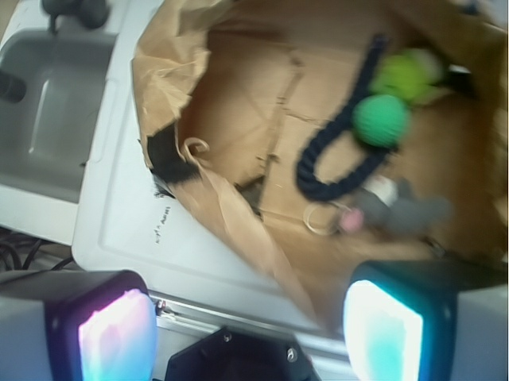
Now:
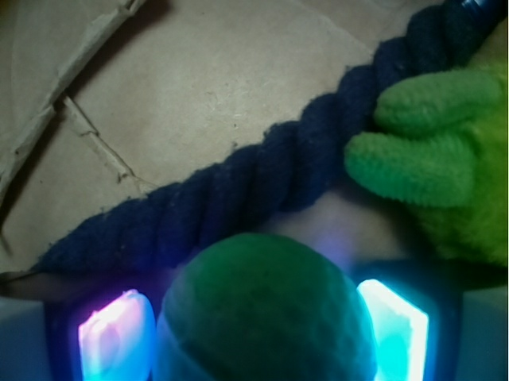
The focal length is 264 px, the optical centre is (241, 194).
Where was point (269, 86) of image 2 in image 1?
[337, 82]
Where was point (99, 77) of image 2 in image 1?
[290, 97]
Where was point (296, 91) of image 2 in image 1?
[345, 81]
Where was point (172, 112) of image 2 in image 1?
[315, 98]
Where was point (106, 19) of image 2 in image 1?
[288, 80]
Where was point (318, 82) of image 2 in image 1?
[349, 77]
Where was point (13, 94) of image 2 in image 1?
[261, 112]
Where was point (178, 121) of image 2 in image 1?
[318, 100]
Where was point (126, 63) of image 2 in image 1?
[296, 90]
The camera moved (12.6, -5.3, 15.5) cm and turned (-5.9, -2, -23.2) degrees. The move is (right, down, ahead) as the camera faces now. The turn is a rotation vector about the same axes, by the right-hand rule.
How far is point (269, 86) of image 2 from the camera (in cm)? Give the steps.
Same point in image 1: (337, 82)
Lens distortion: small
With the camera's turn undone = (337, 82) rotated by (5.9, 2, 23.2) degrees = (396, 100)
Shift in x = 396 − 269 = 127 px
Pixels from centre = 396 − 241 = 155 px
Depth = (focal length × move right − pixels from centre × move ahead) ÷ shift = (264 × 12.6 − 155 × 15.5) ÷ 127 = (3326.4 − 2402.5) ÷ 127 = 923.9 ÷ 127 = 7.3 cm
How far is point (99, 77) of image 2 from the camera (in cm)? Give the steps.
Same point in image 1: (290, 97)
Lens distortion: too large to triangulate
Estimated depth ≈ 6.9 cm
